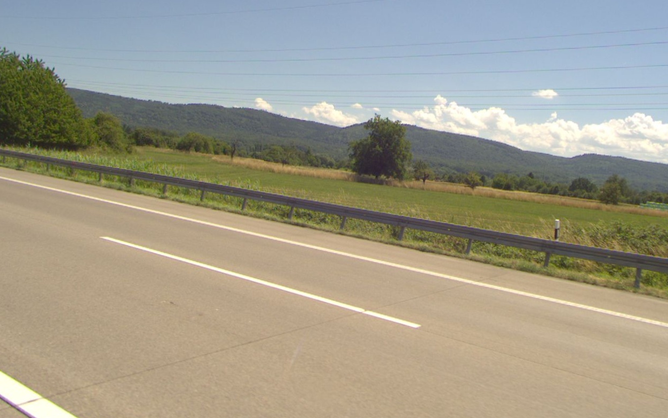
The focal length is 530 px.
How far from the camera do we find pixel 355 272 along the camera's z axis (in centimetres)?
887

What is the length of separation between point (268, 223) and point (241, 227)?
1.82 metres

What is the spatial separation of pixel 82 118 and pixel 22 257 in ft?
203

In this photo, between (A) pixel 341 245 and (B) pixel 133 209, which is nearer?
(A) pixel 341 245

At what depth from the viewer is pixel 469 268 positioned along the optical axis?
37.2 feet

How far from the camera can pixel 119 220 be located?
461 inches

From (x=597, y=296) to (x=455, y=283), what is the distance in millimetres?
2891

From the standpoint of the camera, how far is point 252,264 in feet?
27.6

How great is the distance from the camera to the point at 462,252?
13.8m

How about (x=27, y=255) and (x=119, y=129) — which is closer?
(x=27, y=255)

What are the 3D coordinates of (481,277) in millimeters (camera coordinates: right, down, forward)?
(2887, 1284, 10192)

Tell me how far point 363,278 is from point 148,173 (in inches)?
752

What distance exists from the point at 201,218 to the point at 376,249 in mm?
4875

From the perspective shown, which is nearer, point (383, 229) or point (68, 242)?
point (68, 242)

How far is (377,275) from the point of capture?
893 cm

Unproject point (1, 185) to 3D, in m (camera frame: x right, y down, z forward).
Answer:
(-10.01, -0.71, 16.57)

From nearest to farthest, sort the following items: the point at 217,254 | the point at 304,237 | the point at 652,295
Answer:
the point at 217,254 < the point at 652,295 < the point at 304,237

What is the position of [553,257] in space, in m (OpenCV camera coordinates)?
(6.32, 1.33, 14.91)

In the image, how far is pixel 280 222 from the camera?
52.5ft

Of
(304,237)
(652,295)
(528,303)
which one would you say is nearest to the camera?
(528,303)

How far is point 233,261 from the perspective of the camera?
8540 mm

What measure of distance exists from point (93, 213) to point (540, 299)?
32.1 feet

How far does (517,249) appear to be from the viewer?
15.7 meters
